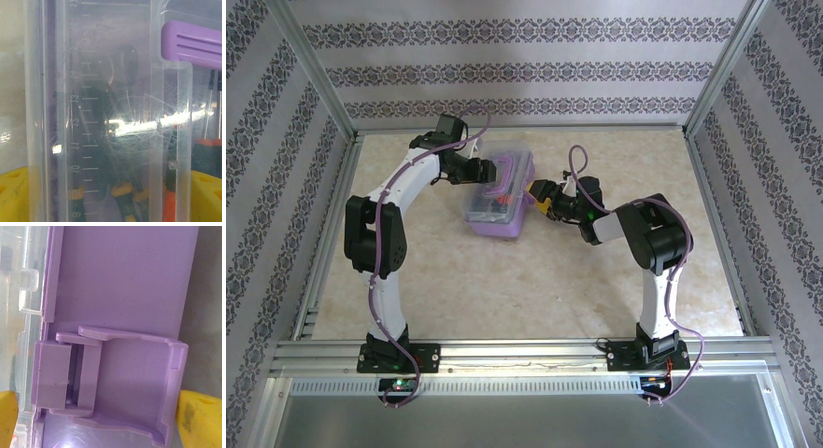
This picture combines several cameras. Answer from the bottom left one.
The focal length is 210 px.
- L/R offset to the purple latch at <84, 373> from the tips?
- 0.5 cm left.
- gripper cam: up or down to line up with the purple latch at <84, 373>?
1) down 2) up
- 2
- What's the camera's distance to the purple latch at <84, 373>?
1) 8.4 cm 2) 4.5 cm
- 1
